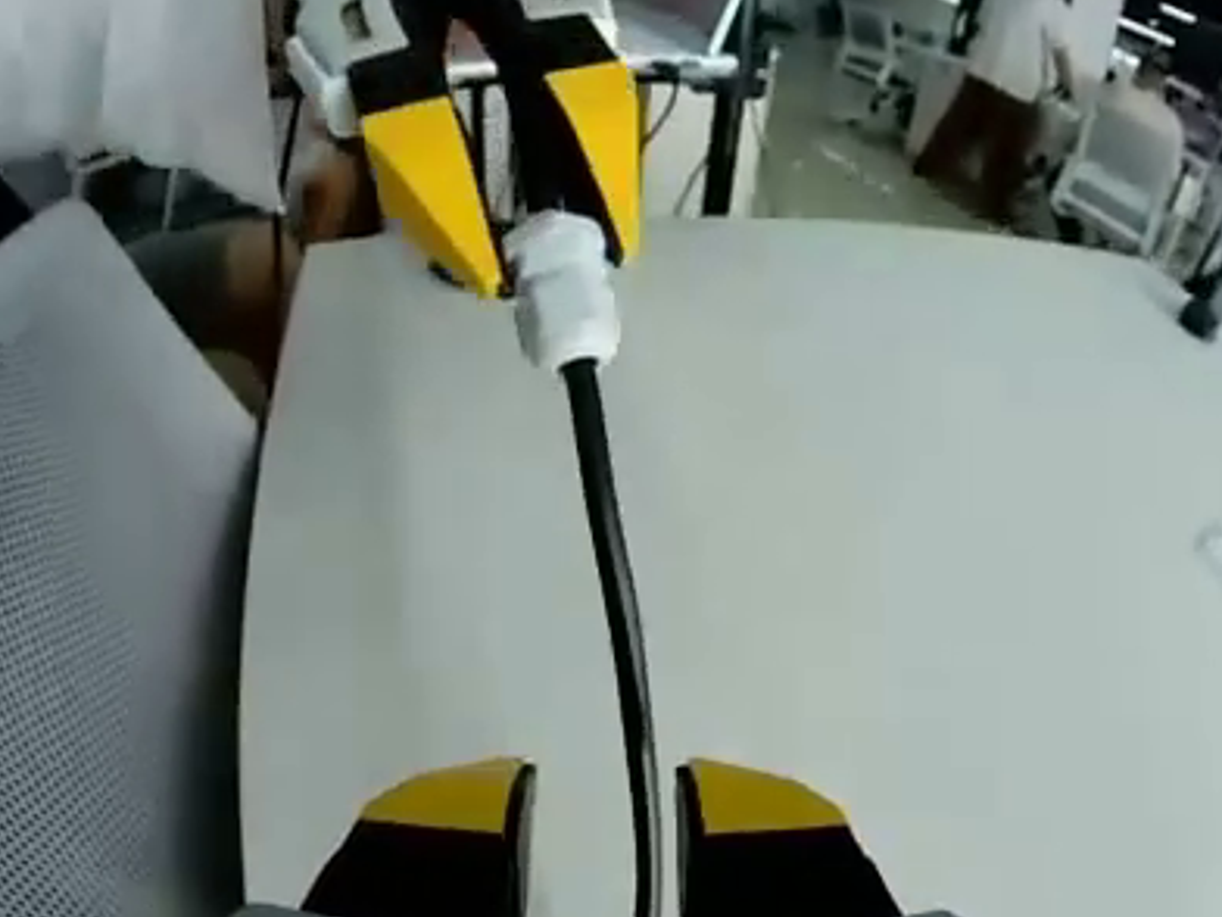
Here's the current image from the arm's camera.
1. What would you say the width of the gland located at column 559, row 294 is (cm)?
About 1.9 cm.
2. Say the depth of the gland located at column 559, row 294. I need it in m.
About 0.123 m.
